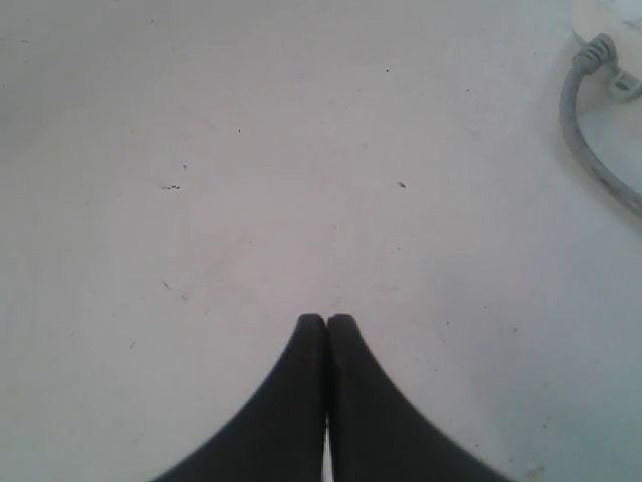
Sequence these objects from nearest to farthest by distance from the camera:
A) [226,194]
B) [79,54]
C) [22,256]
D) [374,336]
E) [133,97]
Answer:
[374,336] → [226,194] → [22,256] → [133,97] → [79,54]

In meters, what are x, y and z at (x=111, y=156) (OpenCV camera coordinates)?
(-0.145, -0.044, 0.348)

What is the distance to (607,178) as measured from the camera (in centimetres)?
20.9

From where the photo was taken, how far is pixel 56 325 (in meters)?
0.287

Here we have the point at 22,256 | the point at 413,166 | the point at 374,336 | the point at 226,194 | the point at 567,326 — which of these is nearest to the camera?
the point at 567,326

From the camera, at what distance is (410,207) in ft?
0.794

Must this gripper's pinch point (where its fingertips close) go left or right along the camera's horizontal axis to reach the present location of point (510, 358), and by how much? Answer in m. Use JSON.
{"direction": "right", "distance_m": 0.072}

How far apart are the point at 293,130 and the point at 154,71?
153 millimetres

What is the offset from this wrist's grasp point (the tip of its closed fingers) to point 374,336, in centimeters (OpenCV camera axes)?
(2.3, 2.0, 9.6)

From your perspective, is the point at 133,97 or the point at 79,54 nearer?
the point at 133,97

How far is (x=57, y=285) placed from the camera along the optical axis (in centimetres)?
30.2

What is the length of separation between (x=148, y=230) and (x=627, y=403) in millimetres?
251

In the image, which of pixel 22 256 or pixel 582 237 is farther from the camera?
pixel 22 256

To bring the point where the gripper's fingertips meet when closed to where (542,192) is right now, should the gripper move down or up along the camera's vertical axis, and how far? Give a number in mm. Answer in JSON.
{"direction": "up", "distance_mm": 44}

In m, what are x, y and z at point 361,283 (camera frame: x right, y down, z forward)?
(0.020, 0.030, 0.231)

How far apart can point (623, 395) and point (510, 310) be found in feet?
0.153

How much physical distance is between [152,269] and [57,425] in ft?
0.293

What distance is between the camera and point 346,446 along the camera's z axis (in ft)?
0.228

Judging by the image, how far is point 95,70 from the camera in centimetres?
41.7

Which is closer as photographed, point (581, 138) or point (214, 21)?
point (581, 138)

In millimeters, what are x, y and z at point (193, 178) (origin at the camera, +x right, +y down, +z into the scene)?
(-79, -25, 307)

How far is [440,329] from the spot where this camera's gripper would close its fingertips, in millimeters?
102

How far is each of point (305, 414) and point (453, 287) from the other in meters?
0.151

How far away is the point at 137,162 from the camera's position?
1.099 feet

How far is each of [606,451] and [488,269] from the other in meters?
0.076

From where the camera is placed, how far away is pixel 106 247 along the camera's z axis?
0.999 ft

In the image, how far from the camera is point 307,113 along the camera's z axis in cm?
30.1
